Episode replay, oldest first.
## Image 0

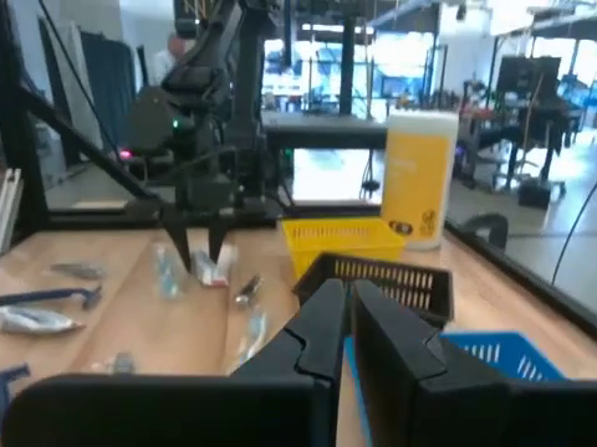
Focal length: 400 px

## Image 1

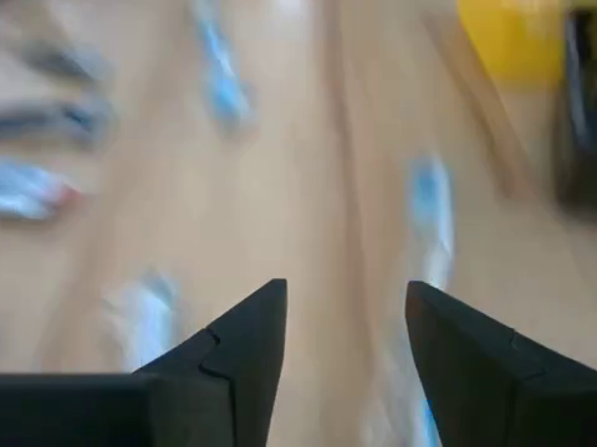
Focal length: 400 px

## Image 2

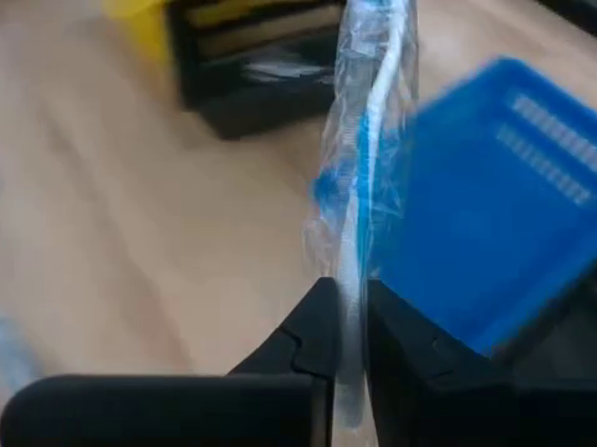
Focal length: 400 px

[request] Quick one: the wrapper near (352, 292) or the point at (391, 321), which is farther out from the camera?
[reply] wrapper near (352, 292)
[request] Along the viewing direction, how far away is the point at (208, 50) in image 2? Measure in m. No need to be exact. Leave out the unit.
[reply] 0.3
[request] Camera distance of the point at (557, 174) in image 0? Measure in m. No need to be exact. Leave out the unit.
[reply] 4.6
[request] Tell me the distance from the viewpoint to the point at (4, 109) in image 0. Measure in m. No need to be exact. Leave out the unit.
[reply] 0.6
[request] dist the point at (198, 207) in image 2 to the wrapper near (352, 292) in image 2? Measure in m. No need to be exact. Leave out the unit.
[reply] 0.2
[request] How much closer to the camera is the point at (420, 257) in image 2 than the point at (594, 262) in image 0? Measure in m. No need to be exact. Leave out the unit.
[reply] 2.4
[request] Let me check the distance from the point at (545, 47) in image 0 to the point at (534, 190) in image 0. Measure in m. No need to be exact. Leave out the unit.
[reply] 1.6
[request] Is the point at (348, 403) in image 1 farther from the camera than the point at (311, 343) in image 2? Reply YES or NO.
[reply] YES
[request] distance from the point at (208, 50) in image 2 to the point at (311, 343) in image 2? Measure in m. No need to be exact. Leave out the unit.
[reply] 0.3
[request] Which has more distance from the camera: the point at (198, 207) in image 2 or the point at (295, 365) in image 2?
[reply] point at (198, 207) in image 2
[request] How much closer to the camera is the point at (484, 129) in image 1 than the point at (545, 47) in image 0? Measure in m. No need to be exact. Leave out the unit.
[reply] 4.0
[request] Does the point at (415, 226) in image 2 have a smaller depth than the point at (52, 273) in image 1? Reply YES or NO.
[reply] NO
